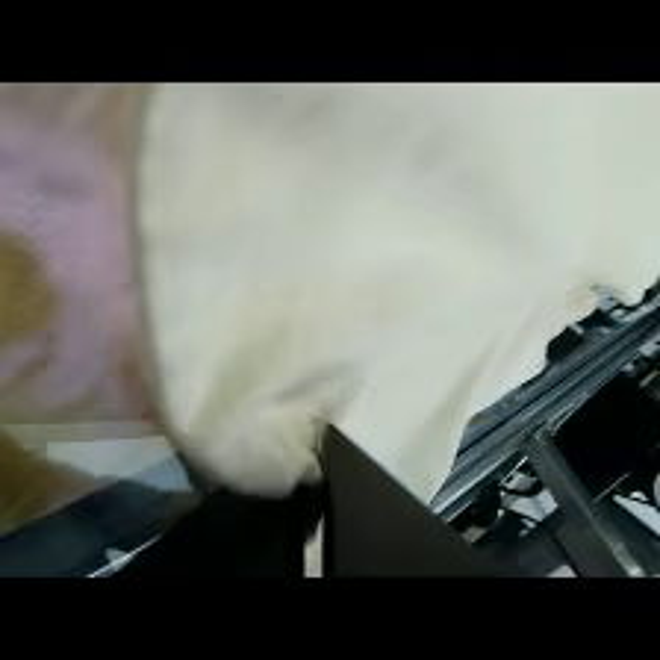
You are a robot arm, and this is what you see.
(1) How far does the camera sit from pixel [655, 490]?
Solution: Looks like 63.5 centimetres.
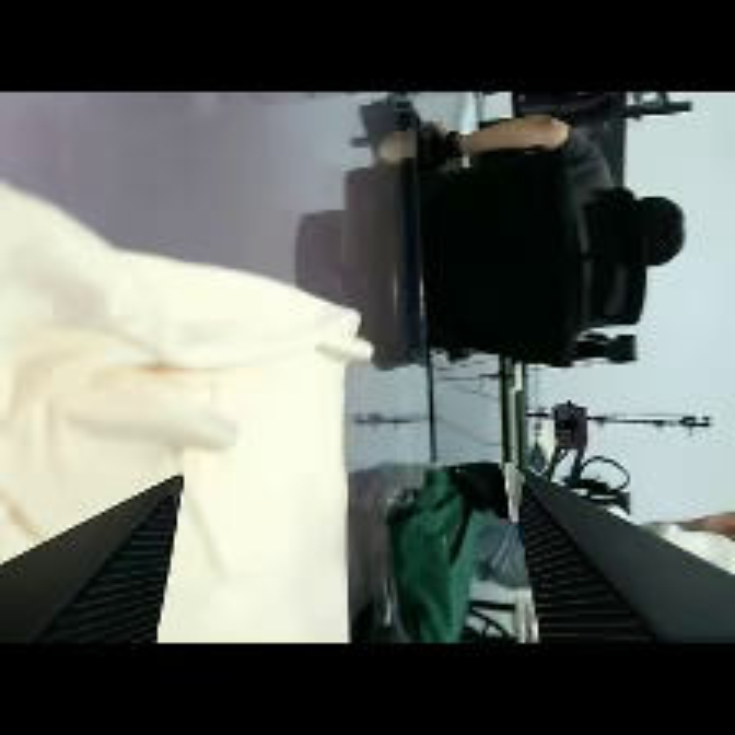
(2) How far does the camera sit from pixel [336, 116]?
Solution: Looks like 94.6 centimetres.
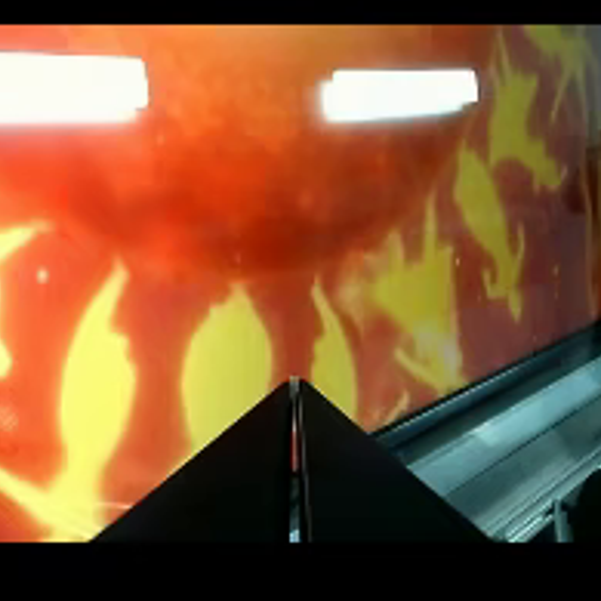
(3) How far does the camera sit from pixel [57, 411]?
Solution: Looks like 38.3 centimetres.
